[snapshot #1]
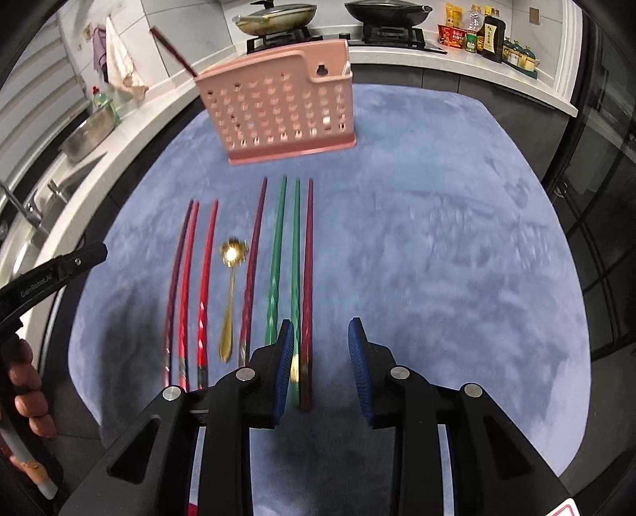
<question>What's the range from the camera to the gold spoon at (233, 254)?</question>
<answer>23.0 cm.</answer>
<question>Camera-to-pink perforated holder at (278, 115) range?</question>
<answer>25.7 cm.</answer>
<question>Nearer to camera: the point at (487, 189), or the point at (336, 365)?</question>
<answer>The point at (336, 365).</answer>
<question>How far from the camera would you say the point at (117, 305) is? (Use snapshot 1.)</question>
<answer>23.5 cm.</answer>
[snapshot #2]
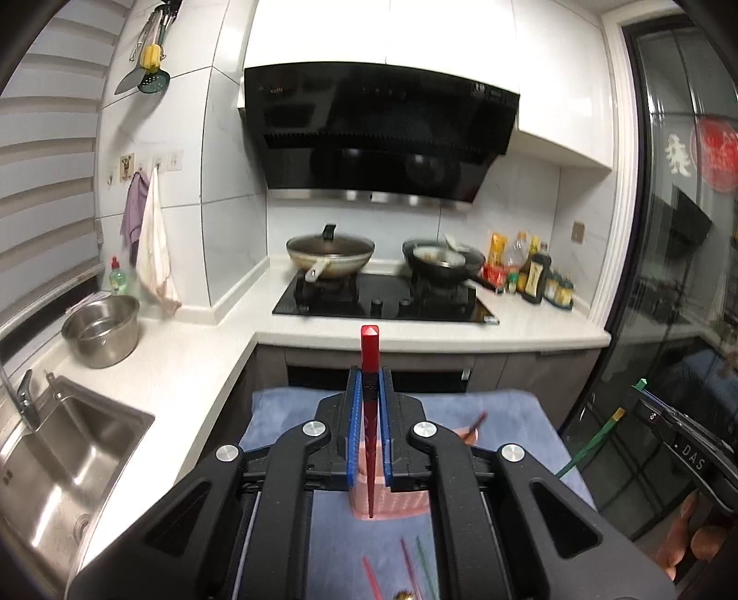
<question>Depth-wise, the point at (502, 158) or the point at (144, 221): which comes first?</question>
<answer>The point at (144, 221).</answer>
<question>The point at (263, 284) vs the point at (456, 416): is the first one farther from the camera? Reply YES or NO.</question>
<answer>YES.</answer>
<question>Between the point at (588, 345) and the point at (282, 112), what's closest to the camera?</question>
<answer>The point at (282, 112).</answer>
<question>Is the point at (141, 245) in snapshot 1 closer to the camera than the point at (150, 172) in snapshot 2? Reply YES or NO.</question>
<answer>YES.</answer>
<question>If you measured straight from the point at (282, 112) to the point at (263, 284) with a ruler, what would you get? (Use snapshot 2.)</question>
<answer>65.8 cm.</answer>
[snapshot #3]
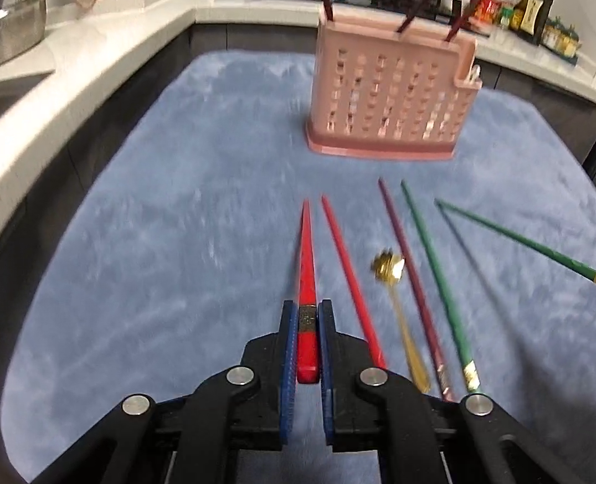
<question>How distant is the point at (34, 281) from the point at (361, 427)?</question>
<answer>38.8 cm.</answer>
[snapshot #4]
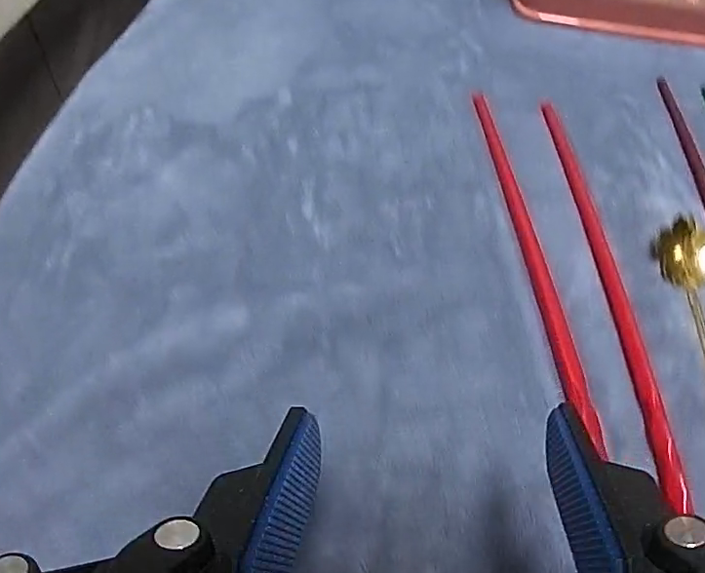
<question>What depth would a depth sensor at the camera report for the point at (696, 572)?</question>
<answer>6.2 cm.</answer>
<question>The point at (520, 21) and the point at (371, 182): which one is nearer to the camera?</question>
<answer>The point at (371, 182).</answer>
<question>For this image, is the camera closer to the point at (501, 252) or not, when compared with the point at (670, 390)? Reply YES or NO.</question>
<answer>NO.</answer>
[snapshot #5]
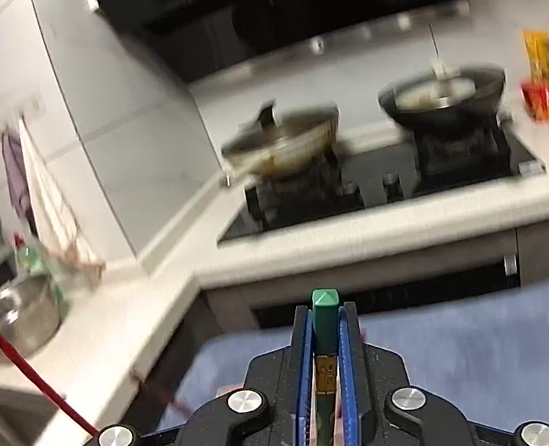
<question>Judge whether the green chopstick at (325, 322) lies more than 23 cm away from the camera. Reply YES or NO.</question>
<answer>NO.</answer>
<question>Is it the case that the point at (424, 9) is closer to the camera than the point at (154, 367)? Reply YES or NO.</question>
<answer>NO.</answer>
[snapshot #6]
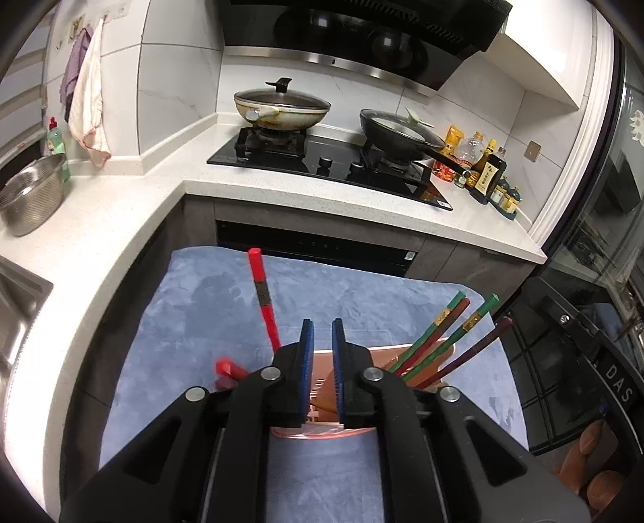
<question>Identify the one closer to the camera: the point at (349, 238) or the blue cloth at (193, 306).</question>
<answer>The blue cloth at (193, 306).</answer>
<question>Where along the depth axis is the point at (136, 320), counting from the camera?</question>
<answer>39.2 cm.</answer>
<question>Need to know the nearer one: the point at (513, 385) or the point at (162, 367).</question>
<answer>The point at (162, 367).</answer>
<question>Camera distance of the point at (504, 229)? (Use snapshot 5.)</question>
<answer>70.4 cm.</answer>
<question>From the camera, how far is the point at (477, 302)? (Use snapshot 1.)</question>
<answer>18.2 cm.</answer>
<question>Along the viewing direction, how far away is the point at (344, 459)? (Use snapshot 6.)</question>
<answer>24.1 cm.</answer>
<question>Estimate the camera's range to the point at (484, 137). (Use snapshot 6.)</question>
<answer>94.5 cm.</answer>
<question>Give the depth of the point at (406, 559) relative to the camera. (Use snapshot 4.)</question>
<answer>16.0 cm.</answer>
